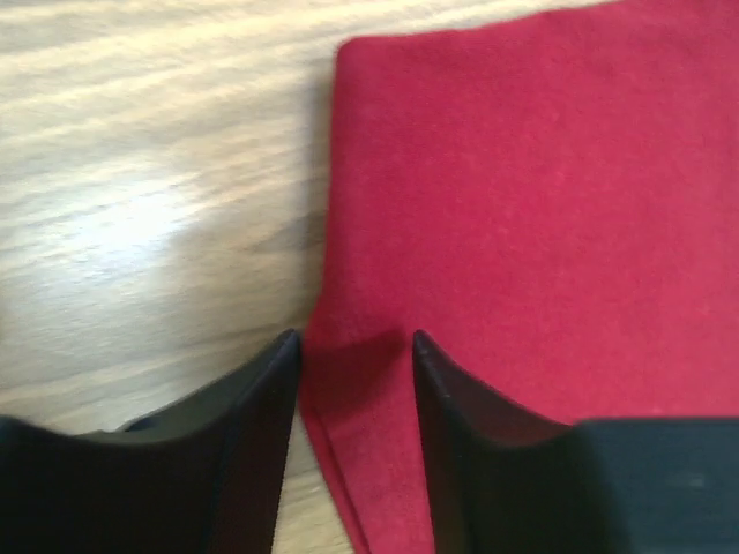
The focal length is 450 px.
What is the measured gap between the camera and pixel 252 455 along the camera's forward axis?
0.085 meters

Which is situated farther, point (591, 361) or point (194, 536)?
point (591, 361)

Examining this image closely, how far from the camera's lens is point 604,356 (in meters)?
0.191

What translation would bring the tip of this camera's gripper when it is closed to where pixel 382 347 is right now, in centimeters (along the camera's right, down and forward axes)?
(1.0, 0.4, 0.5)

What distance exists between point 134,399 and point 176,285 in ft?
0.130

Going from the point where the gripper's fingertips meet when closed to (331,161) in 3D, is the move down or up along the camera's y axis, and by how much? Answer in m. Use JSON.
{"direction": "up", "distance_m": 0.057}

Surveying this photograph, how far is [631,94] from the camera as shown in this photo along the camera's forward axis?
6.76 inches

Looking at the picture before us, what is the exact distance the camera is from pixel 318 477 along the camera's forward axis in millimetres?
168

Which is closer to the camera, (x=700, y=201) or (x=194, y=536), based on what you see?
(x=194, y=536)

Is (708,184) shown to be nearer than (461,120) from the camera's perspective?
No

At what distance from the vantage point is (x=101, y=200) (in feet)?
0.430

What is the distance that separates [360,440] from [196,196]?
99 mm

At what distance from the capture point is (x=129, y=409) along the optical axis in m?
0.144

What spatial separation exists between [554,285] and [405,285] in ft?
0.208

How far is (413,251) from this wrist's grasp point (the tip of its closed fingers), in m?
0.036

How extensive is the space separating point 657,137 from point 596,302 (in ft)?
0.229

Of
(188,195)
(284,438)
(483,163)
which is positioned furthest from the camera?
(483,163)

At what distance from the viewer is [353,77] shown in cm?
13.9

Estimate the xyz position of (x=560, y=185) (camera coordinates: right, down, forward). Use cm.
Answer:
(7.0, -3.6, 16.8)

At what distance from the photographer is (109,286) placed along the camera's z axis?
5.35 inches

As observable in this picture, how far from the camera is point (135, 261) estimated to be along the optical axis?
5.38 inches

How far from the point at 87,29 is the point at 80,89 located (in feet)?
0.053

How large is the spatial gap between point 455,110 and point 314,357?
95mm

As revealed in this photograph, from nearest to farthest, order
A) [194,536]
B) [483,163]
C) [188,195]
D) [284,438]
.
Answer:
[194,536]
[284,438]
[188,195]
[483,163]

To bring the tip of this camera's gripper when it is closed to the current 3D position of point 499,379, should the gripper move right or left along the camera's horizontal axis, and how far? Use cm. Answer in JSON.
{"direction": "right", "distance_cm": 5.6}

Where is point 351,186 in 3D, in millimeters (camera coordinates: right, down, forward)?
(-7, -31, 145)

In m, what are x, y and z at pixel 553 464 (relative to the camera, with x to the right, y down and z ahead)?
(0.015, 0.015, 0.037)
